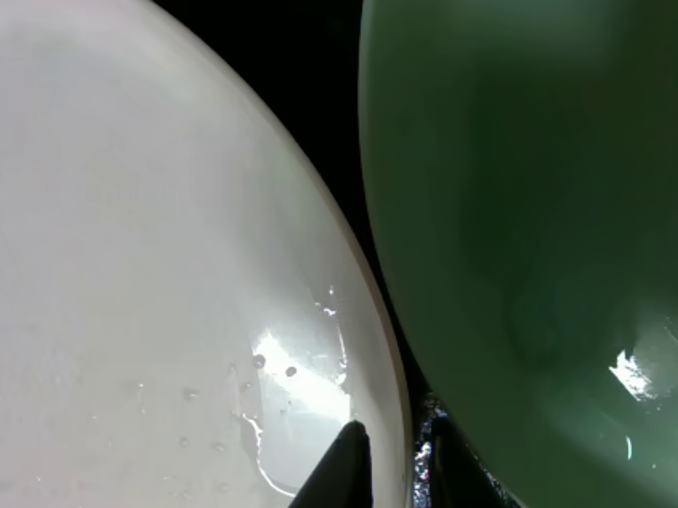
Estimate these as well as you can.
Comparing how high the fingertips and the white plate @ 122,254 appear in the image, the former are lower.
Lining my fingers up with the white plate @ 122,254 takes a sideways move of 2 inches left.
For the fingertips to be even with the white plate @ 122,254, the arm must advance 1 inch.
